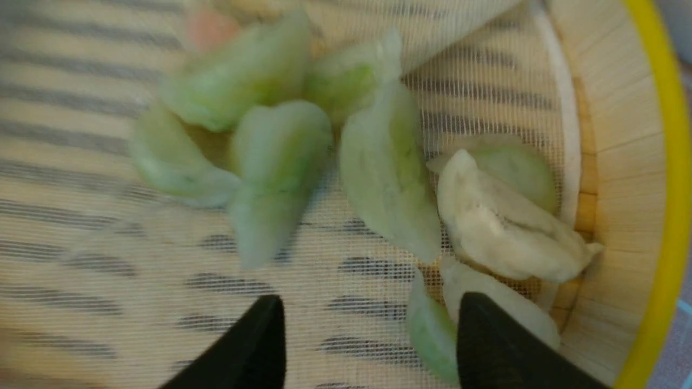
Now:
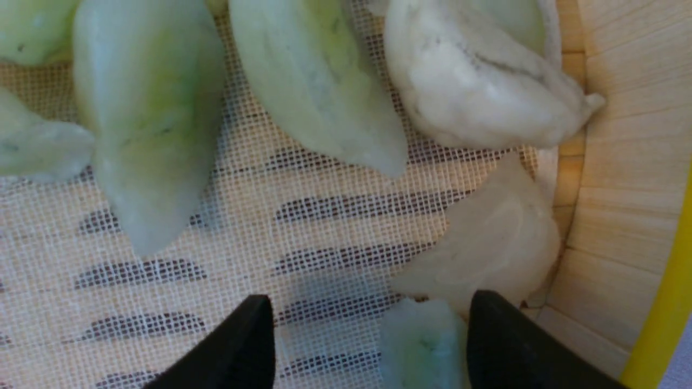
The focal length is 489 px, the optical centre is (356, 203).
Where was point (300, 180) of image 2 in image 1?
[358, 249]
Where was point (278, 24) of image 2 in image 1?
[372, 150]
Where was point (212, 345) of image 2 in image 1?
on the gripper
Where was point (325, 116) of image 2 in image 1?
[388, 211]
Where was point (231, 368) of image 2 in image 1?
on the gripper
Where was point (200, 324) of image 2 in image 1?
hidden
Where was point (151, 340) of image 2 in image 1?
hidden
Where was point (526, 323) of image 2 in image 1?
on the gripper
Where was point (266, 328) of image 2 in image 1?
on the gripper
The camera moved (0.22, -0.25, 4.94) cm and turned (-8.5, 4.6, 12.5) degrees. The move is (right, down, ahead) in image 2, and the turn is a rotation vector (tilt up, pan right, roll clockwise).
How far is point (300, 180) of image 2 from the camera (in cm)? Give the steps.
Match in image 1: (358, 249)
Lens distortion: small
Without the rotation = (358, 249) rotated by (8.5, -4.6, -12.5) degrees = (321, 180)
Disparity in x = 321 − 300 = 21 px
Pixels from centre = 321 − 356 = -35 px
Depth = (focal length × move right − pixels from centre × move ahead) / disparity = (489 × 0.22 − (-35) × 4.94) / 21 = (107.58 − (-172.9)) / 21 = 280.48 / 21 = 13.4 cm
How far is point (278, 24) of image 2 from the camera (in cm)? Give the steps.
Match in image 1: (372, 150)
Lens distortion: small
Without the rotation = (372, 150) rotated by (8.5, -4.6, -12.5) degrees = (313, 77)
Disparity in y = 77 − 24 = 53 px
Pixels from centre = 77 − 203 = -126 px
Depth = (focal length × move down − pixels from centre × move ahead) / disparity = (489 × (-0.25) − (-126) × 4.94) / 53 = (-122.25 − (-622.44)) / 53 = 500.19 / 53 = 9.4 cm
